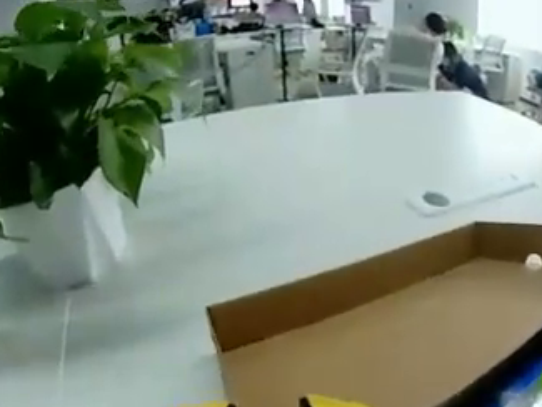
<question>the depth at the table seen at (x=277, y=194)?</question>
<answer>about 51 centimeters</answer>
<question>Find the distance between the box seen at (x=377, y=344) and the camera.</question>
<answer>about 23 centimeters</answer>
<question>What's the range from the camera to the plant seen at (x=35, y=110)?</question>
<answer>about 24 centimeters</answer>
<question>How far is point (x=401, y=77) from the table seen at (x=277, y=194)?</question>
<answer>about 263 centimeters</answer>
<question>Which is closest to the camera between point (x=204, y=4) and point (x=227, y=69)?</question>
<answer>point (x=227, y=69)</answer>
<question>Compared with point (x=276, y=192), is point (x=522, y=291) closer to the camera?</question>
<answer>yes</answer>
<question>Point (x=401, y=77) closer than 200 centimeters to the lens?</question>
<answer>no</answer>
